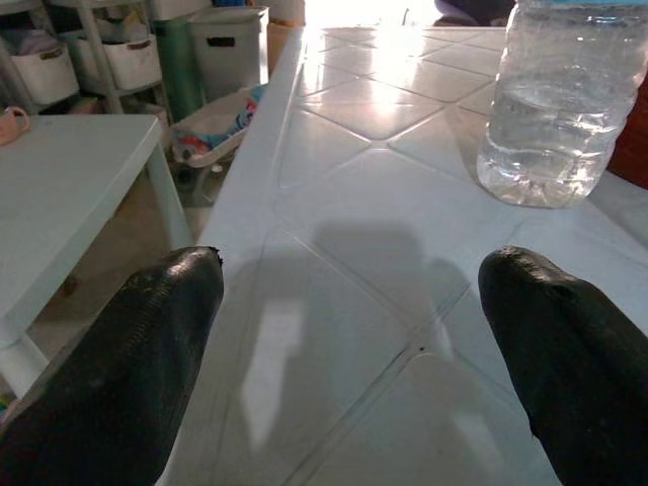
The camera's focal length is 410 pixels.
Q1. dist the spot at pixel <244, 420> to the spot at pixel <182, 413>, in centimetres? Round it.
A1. About 4 centimetres.

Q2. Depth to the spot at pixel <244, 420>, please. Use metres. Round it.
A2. About 0.11 metres.

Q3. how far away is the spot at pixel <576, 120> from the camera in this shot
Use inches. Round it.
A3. About 7 inches.

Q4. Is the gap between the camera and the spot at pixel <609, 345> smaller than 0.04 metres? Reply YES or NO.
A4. NO.

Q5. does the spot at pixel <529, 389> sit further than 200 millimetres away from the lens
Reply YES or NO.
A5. NO.

